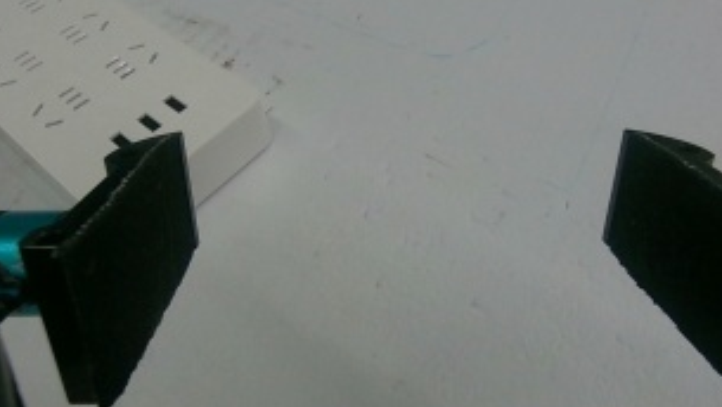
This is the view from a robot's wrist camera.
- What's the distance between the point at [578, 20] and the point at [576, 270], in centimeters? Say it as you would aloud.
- seventeen centimetres
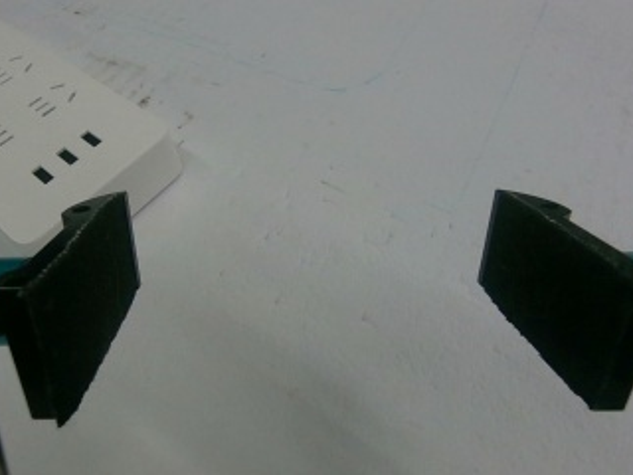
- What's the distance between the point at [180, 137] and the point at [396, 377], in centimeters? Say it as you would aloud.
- seventeen centimetres
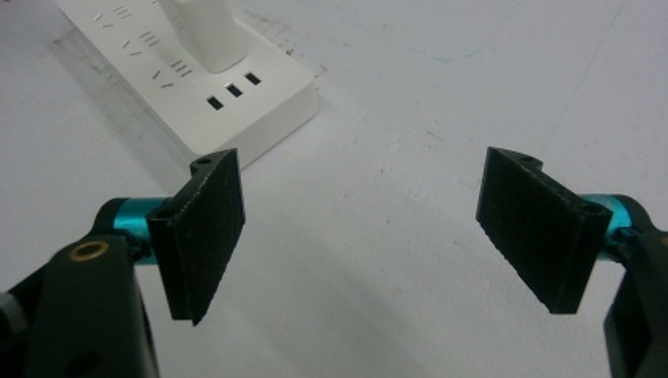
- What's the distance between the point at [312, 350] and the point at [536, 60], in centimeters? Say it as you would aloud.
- twenty-five centimetres
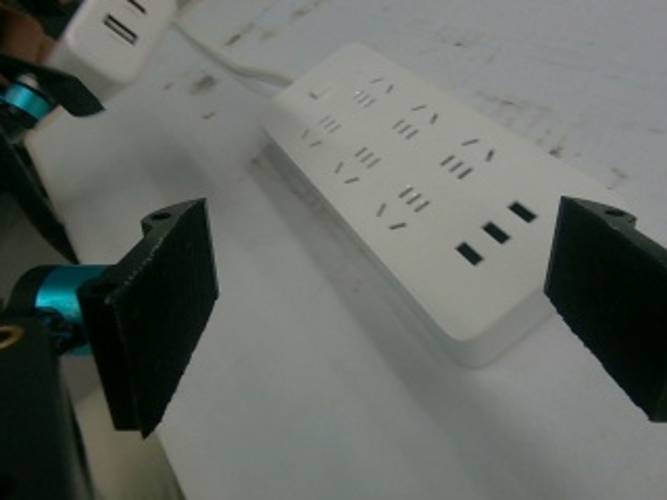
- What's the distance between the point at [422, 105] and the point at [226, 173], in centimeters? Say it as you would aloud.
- fifteen centimetres
